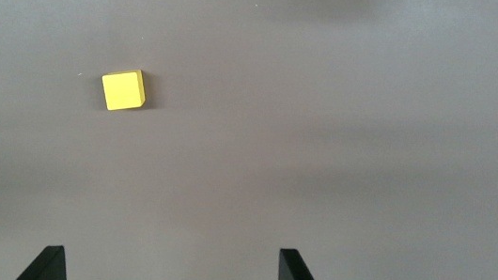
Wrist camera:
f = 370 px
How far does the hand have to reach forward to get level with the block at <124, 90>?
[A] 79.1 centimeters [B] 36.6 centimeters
[B]
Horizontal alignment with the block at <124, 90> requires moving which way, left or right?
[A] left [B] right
[A]
